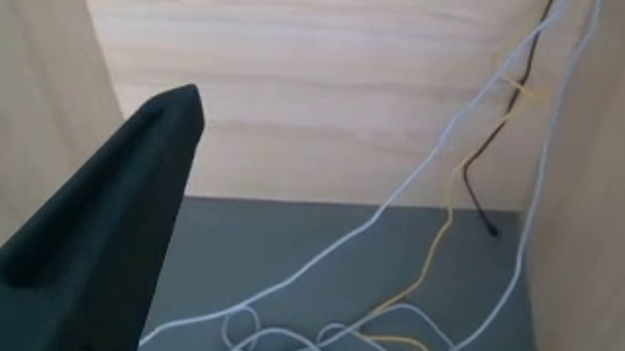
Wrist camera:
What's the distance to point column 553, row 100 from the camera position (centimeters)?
110.1 centimeters
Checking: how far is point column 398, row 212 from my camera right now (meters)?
1.345 meters
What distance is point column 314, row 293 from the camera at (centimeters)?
125.7 centimeters
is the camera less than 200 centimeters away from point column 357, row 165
yes
